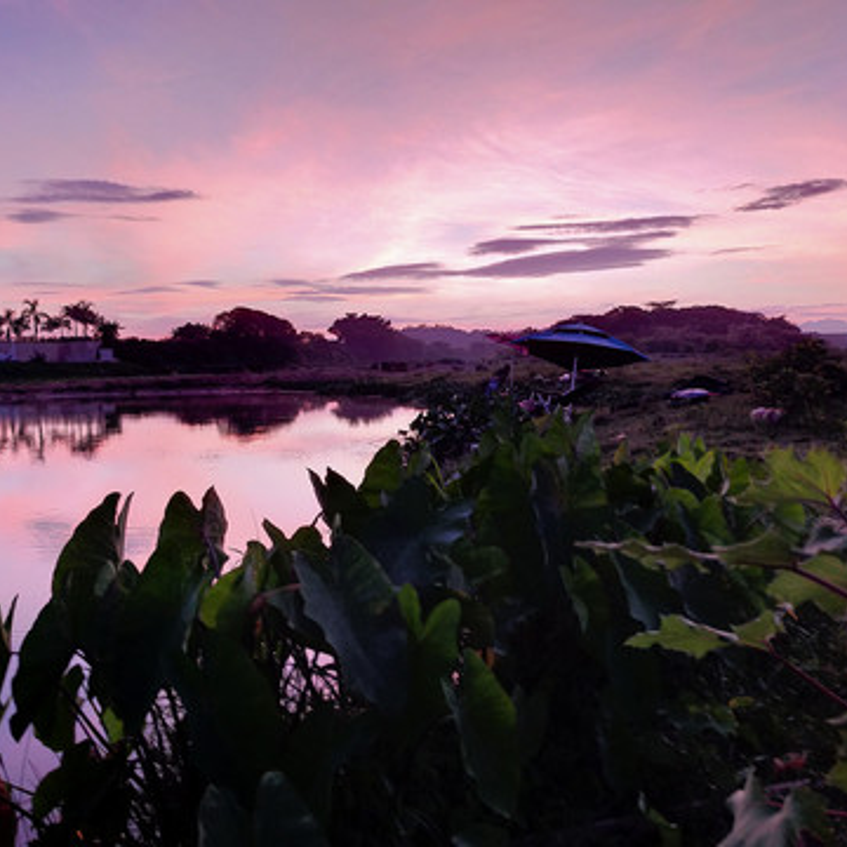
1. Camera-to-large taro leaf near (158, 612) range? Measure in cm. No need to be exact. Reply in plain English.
Along the camera's viewing axis, the large taro leaf near (158, 612) is 151 cm out.
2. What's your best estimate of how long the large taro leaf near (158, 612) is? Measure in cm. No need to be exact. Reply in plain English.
Along its longest axis, the large taro leaf near (158, 612) measures 35 cm.
